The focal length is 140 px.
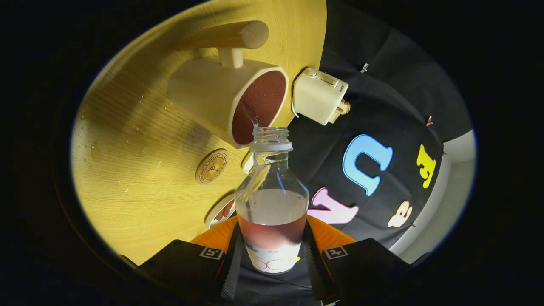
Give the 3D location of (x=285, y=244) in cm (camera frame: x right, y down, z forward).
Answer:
(0.8, 7.9, 9.3)

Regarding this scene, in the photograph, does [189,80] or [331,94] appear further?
[331,94]

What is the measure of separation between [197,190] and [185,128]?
163 millimetres

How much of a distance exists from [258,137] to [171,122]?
13.0 cm

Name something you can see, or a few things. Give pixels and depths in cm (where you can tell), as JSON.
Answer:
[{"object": "table", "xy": [140, 170]}, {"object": "cup", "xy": [238, 100], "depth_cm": 6.5}, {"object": "bottle", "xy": [272, 199], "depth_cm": 8.8}, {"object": "coaster", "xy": [211, 166], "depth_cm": 24.9}]

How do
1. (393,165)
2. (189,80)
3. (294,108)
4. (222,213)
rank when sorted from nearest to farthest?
(189,80) → (222,213) → (294,108) → (393,165)

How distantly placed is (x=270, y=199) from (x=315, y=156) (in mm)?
592

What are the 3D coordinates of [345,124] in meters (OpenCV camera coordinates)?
(0.366, -0.208, 0.652)

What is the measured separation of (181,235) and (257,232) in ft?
1.080

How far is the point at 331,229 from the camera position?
9.8cm

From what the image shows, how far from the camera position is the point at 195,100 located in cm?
7.7

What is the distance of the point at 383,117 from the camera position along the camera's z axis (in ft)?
2.095

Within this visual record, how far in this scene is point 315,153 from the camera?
2.124ft

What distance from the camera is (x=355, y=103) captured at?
66.2 centimetres

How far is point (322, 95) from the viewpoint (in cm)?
35.4

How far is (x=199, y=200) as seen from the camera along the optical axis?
0.903 ft

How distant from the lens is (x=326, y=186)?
0.626m

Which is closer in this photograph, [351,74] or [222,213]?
[222,213]
